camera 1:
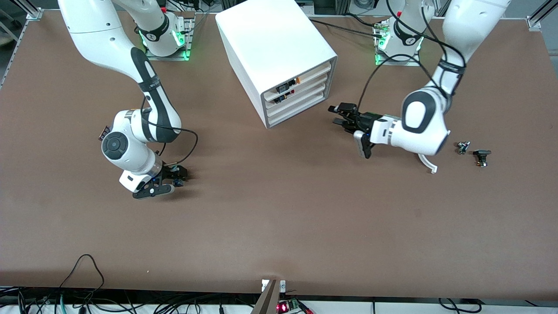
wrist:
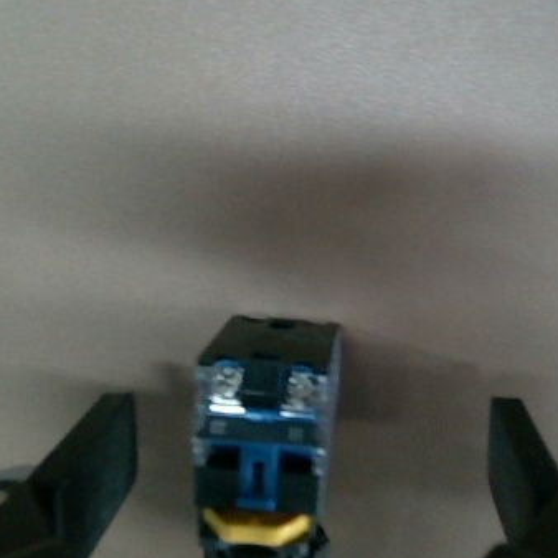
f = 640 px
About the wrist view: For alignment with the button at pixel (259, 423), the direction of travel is left.
